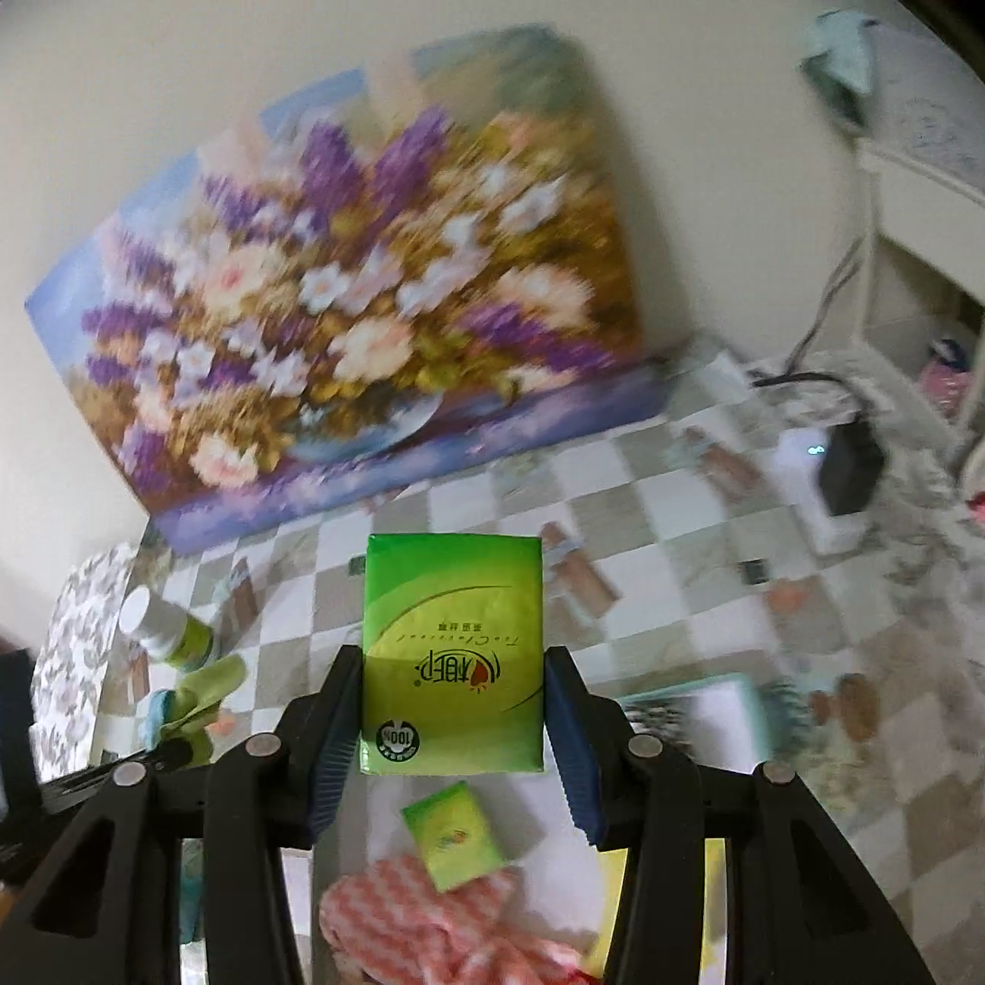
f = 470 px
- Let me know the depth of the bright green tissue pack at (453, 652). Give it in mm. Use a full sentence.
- The bright green tissue pack at (453, 652) sits 111 mm from the camera.
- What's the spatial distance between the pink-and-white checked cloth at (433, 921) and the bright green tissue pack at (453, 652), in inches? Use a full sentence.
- The 3D distance between the pink-and-white checked cloth at (433, 921) and the bright green tissue pack at (453, 652) comes to 8.9 in.
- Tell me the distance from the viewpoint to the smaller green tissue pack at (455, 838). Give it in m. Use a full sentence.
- Seen from the camera, the smaller green tissue pack at (455, 838) lies at a depth of 0.241 m.
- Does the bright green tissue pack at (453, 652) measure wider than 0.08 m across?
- no
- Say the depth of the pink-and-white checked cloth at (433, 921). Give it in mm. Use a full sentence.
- Looking through the camera, the pink-and-white checked cloth at (433, 921) is about 208 mm away.
